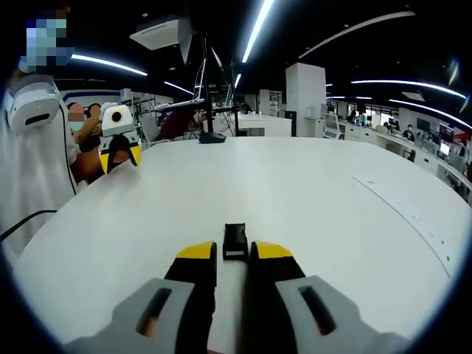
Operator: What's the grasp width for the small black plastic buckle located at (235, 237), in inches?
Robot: 0.8 inches
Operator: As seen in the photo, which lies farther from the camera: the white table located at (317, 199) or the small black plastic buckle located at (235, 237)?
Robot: The white table
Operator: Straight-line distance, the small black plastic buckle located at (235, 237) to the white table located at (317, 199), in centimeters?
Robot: 13.2 centimeters
